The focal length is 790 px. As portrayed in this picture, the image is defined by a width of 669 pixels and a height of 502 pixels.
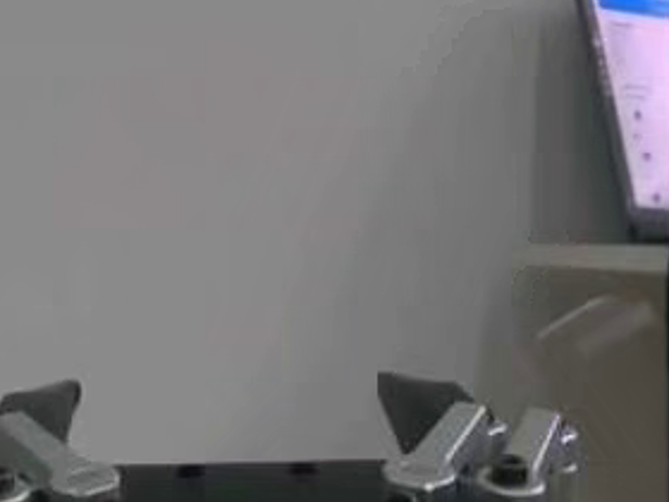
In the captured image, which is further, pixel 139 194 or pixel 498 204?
pixel 498 204

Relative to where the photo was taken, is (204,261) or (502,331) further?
(502,331)

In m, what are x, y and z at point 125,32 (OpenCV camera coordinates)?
(-0.161, -0.167, 0.582)

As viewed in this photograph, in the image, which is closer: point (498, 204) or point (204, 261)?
point (204, 261)

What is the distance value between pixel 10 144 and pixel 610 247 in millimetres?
437

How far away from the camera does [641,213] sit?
0.636 m

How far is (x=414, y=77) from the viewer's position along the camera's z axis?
68.0 cm

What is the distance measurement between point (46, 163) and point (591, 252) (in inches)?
15.95

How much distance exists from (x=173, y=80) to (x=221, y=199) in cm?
10.0

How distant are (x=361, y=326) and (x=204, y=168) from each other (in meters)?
0.184

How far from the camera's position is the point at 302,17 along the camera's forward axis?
638 mm

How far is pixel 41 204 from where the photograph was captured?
22.06 inches

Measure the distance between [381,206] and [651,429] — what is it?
280mm

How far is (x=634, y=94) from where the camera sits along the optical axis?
0.677 metres

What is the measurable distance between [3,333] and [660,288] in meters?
0.470

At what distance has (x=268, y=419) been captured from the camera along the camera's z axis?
0.633m

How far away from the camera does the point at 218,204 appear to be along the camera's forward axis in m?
0.614

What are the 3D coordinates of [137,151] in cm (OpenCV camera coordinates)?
(-15.2, -7.6, 58.7)

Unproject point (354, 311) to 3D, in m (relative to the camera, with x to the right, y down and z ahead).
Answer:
(0.014, 0.050, 0.661)

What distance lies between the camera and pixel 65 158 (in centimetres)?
56.6

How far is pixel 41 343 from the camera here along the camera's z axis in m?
0.563
